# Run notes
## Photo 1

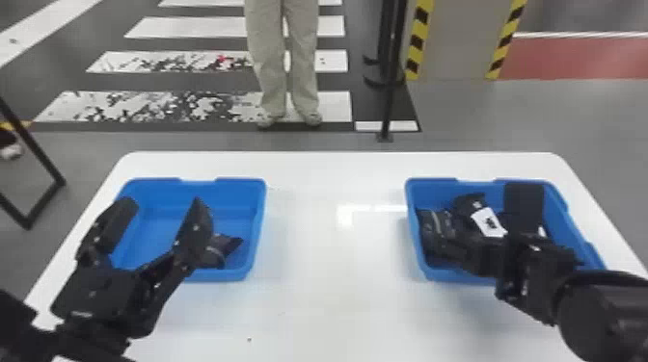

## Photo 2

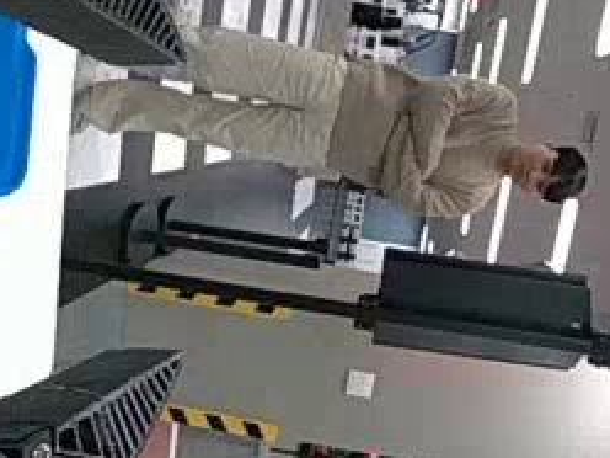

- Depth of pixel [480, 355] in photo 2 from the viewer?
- ~5.7 feet.
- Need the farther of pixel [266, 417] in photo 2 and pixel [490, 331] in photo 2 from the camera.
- Pixel [266, 417] in photo 2.
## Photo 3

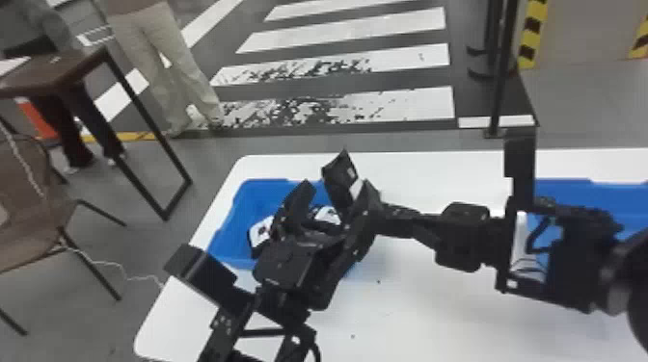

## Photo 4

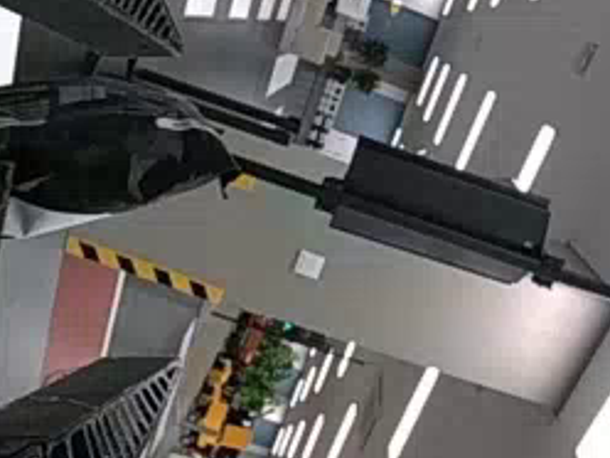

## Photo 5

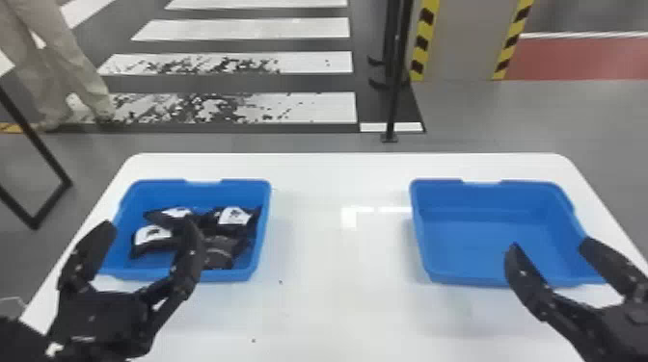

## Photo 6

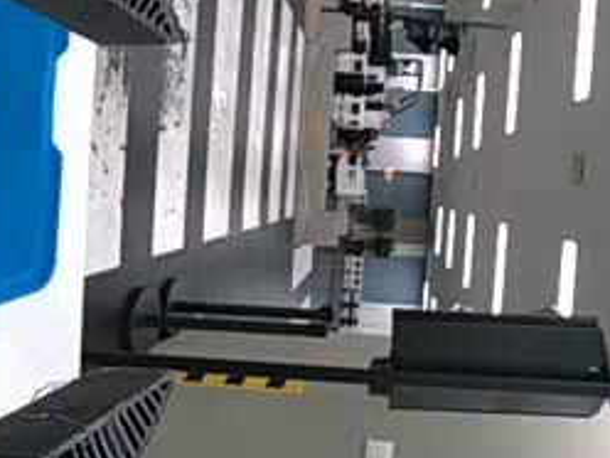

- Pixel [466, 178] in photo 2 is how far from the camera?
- ~5.7 feet.
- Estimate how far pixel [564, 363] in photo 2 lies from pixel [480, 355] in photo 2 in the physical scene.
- ~0.9 feet.
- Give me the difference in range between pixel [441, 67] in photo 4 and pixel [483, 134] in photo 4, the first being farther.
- ~8.4 feet.
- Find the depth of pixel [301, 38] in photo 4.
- ~19.5 feet.
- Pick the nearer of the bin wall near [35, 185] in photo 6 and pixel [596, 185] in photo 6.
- The bin wall near [35, 185] in photo 6.
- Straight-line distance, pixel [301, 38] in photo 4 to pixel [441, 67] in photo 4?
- ~11.2 feet.
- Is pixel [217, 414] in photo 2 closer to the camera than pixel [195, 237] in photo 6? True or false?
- True.
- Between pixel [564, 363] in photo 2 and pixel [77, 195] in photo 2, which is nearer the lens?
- Pixel [564, 363] in photo 2.
